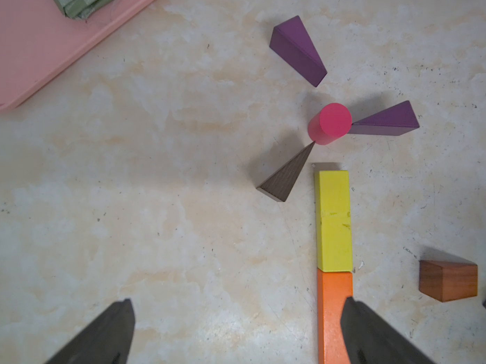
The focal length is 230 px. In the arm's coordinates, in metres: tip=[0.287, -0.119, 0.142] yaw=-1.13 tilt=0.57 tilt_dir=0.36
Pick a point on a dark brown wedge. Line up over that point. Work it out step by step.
Dark brown wedge: at (286, 174)
Going straight down, the gripper lands at: (223, 246)
Gap right in the picture ≈ 0.055 m
Gap up in the picture ≈ 0.063 m
Picture right, in the arm's axes = (cos(yaw), sin(yaw)) = (cos(-1.13), sin(-1.13)) = (0.427, -0.904)
Picture up, in the arm's axes = (-sin(yaw), cos(yaw)) = (0.904, 0.427)
Move = gap right × picture right + gap up × picture up = 0.055 × (0.427, -0.904) + 0.063 × (0.904, 0.427) = (0.080, -0.023) m
New position = tip + move = (0.287, -0.119) + (0.080, -0.023) = (0.367, -0.142) m
Distance to move = √(0.080² + (-0.023)²) = 0.083 m
Lined up already (within 0.02 m)? 0.083 ≥ 0.02, so no
